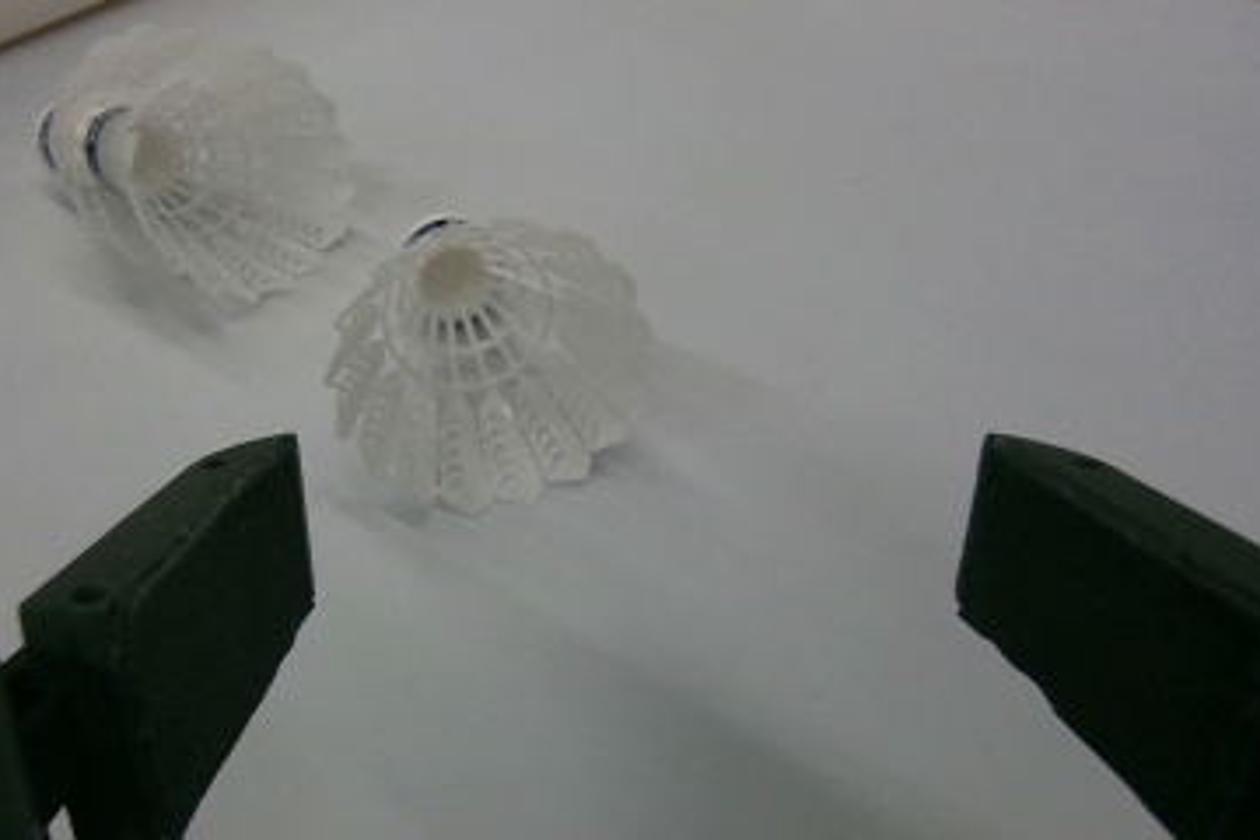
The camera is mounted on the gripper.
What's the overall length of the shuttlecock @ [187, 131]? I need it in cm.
9.1
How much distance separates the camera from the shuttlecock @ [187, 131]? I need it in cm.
21.7
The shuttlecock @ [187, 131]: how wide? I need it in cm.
6.3
